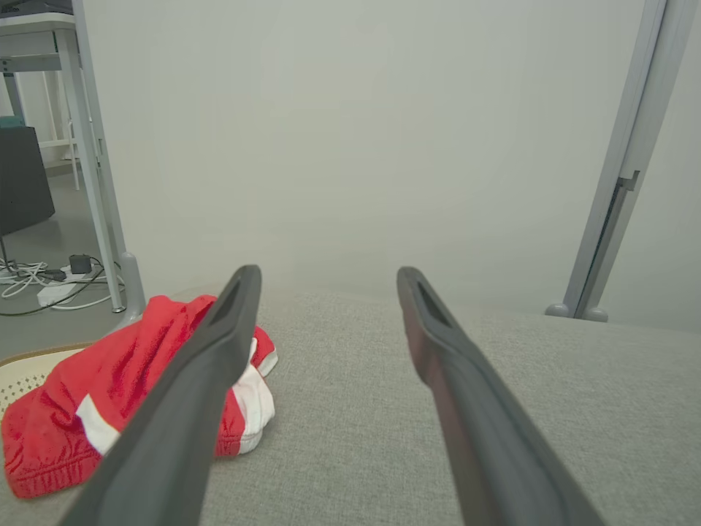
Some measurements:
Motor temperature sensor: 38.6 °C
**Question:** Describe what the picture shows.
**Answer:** A gripper is held over a grey fabric surface with a crumpled red and white piece of clothing on the left, in front of pale panels with grey frames.

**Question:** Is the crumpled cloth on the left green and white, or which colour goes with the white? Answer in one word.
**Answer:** Red

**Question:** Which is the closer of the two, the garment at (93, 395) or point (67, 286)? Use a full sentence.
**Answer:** Looking at the garment at (93, 395) and point (67, 286), what sits nearer the lens is the garment at (93, 395).

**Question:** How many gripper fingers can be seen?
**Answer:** Two gripper fingers can be seen.

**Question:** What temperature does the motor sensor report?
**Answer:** The motor sensor reports 38.6 °C.

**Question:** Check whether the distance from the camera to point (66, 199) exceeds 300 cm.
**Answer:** no

